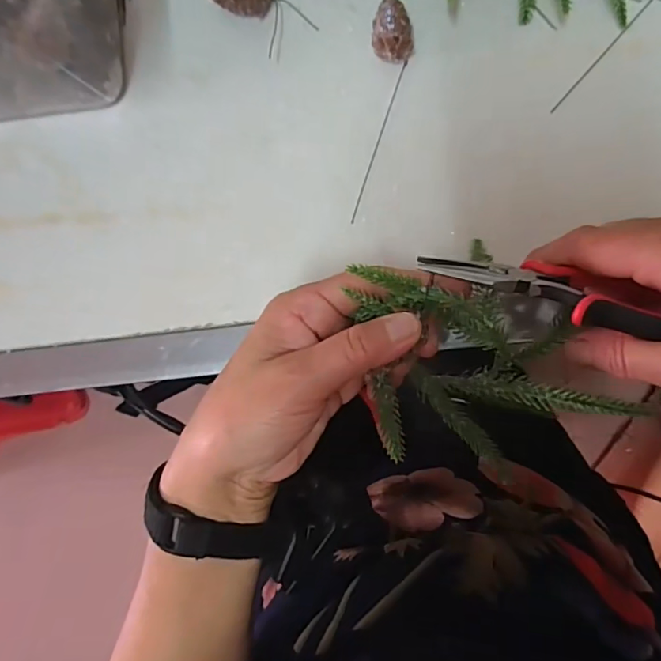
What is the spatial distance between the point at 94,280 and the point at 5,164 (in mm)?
99

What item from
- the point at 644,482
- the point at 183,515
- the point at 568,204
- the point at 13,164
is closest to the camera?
the point at 183,515

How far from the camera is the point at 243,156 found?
1.047ft

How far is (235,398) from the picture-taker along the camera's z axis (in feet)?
0.74

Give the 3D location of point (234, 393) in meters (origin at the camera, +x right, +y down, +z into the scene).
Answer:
(-0.040, 0.027, 0.225)

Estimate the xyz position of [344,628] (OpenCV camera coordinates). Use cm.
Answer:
(0.9, 16.5, 28.7)

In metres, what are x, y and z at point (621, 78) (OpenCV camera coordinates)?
(0.165, -0.142, 0.277)

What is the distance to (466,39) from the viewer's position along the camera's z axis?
298 millimetres

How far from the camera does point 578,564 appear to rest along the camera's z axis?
298mm

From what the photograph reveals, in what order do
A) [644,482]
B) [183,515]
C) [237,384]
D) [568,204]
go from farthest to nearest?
[644,482] > [568,204] > [183,515] > [237,384]

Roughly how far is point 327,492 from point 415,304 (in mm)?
110

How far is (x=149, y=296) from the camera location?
0.33 meters

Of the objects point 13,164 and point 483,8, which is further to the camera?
point 13,164

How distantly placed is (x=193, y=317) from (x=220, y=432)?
120 mm

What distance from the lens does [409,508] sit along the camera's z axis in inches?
14.23

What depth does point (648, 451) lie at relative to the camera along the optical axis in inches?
33.22

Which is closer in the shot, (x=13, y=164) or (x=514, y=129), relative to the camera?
(x=514, y=129)

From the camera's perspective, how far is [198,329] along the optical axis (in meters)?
0.33

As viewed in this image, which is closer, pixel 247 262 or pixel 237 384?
pixel 237 384

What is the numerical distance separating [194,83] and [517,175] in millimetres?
204

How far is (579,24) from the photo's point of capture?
282 millimetres

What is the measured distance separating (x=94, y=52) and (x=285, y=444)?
250 mm

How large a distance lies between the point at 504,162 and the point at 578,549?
242mm
